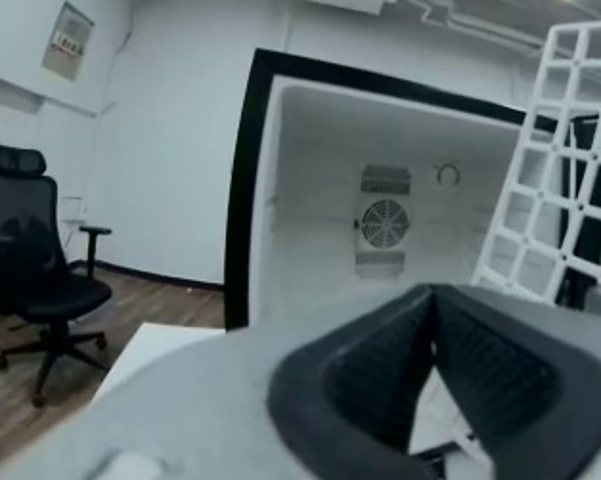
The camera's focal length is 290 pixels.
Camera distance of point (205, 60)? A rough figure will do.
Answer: It's 8 feet away.
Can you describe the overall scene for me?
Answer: This is an indoor room with white walls and a wood-look floor, seen from just behind a dark gripper. A black-edged, white-lined compartment with a vented back panel stands in the middle, with a white lattice rack leaning on the right. A black swivel seat is off to the left.
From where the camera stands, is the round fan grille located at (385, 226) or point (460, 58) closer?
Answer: The round fan grille located at (385, 226) is closest.
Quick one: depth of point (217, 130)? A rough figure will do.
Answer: Around 9 feet.
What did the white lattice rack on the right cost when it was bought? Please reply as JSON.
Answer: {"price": null, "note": "The photo can't show what the rack cost."}
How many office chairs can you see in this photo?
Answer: One office chair.
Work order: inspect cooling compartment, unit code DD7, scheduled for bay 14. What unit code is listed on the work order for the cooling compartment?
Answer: The unit code listed is DD7.
